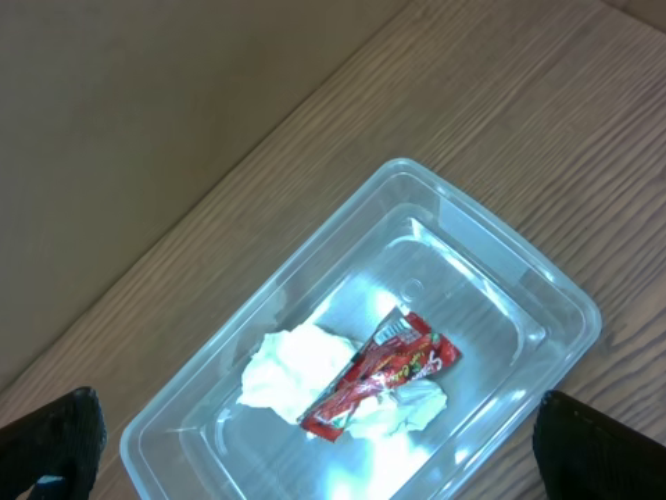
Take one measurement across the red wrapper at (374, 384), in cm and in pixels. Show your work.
Real size: about 12.2 cm
Opposite edges: (322, 437), (429, 330)
Apparent size = sqrt((429 - 322)^2 + (437 - 330)^2) = 151 px
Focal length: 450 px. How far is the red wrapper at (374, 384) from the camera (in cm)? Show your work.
Depth = focal length * real size / apparent size = 450 * 12.2 / 151 = 36.4 cm
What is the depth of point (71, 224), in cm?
40.8
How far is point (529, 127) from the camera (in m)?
0.44
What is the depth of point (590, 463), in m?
0.08
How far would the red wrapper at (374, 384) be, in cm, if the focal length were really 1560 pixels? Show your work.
Depth = focal length * real size / apparent size = 1560 * 12.2 / 151 = 126.0 cm
